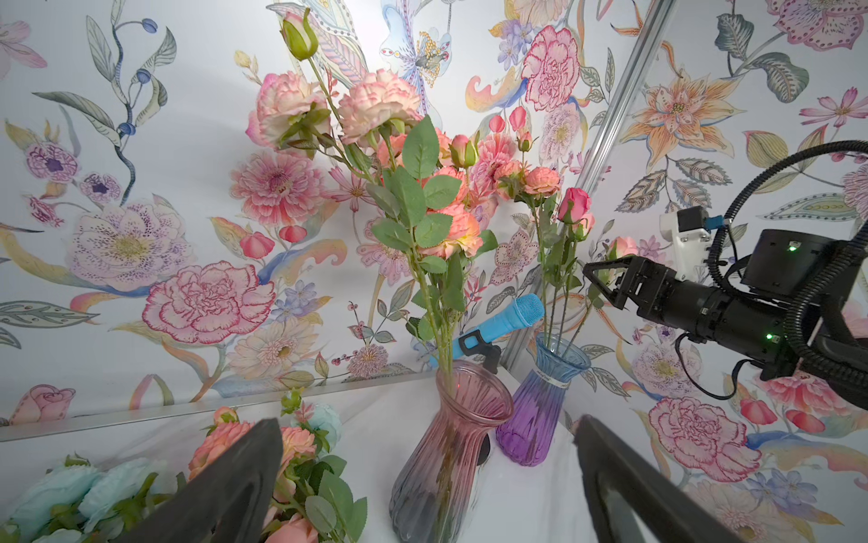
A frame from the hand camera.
Determine the left-right offset of the blue microphone near (522, 313) from the fingertips. (in meters) -> Estimate: 0.149 m to the right.
Determine the left-right offset of the ribbed pink vase near (432, 487) from the fingertips. (in meters) -> Estimate: 0.003 m to the right.
Determine the left-right offset of the pink bud near (257, 245) from the fingertips. (in meters) -> Estimate: 0.257 m to the left.
How far forward along the tool axis does the ribbed pink vase near (432, 487) sit relative to the gripper's fingertips, in meters? -> About 0.153 m.
Robot, how far forward along the tool axis is the blue microphone near (522, 313) from your fingertips, in meters? -> 0.341 m in the pointing direction.
